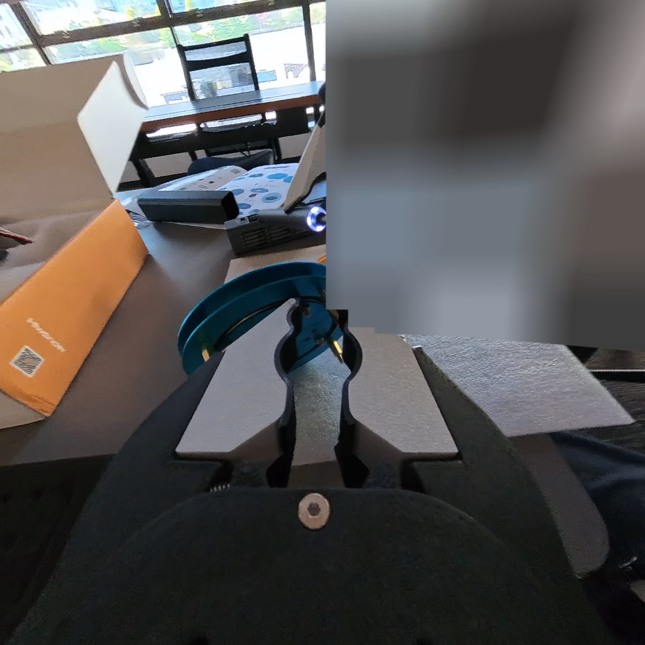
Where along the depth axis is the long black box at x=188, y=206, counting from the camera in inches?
18.1
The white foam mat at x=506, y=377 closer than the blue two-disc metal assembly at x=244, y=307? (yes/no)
No
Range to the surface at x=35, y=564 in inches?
5.7
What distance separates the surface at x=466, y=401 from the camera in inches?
3.0
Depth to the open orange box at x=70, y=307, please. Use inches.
10.5
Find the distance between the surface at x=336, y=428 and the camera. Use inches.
7.6
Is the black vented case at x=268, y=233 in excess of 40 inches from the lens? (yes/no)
No
